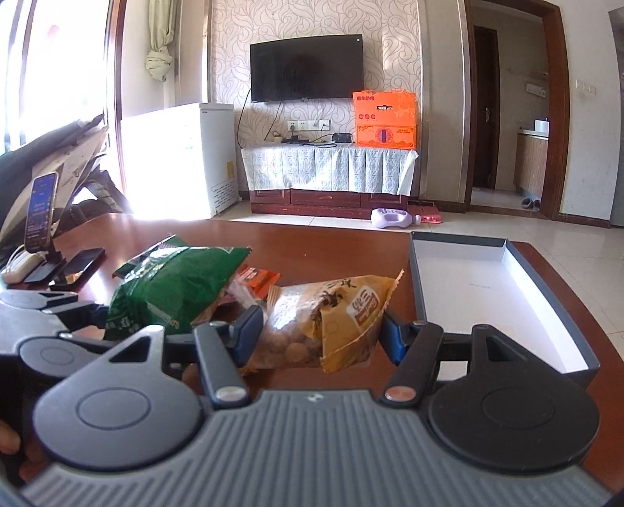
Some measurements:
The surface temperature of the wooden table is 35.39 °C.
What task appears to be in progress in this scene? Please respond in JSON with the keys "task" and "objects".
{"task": "handling snack packages on a table, possibly to place them in an open box", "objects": ["snack packages", "open box"]}
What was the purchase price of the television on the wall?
The photo cannot show its price.
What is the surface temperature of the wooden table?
The surface temperature of the wooden table is 35.39 °C.
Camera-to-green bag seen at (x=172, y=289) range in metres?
Looks like 0.19m.
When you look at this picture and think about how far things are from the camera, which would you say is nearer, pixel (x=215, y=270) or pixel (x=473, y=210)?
Pixel (x=215, y=270) sits closer.
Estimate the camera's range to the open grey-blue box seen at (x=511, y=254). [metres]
0.38m, roughly.
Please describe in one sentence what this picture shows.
A two-armed gripper device is held over a brown table bearing snack packages and an open, shallow box, with a living room containing a wall-mounted television in the background.
